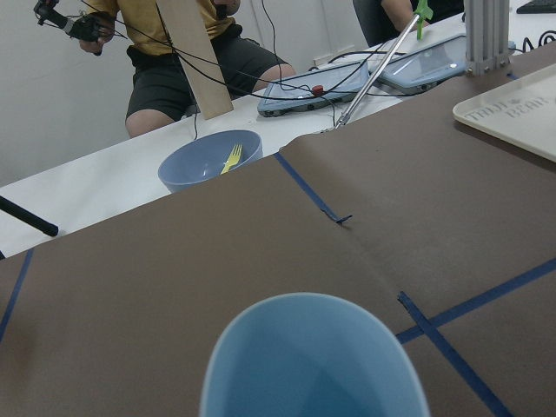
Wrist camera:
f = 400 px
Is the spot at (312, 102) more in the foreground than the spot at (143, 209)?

no

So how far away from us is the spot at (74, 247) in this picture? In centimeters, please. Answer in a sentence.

From the viewpoint of this photo, the spot at (74, 247) is 57.4cm away.

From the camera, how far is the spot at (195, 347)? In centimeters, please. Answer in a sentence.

Seen from the camera, the spot at (195, 347) lies at a depth of 37.0cm.

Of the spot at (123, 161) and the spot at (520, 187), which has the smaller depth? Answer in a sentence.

When the spot at (123, 161) and the spot at (520, 187) are compared by distance to the camera, the closer is the spot at (520, 187).

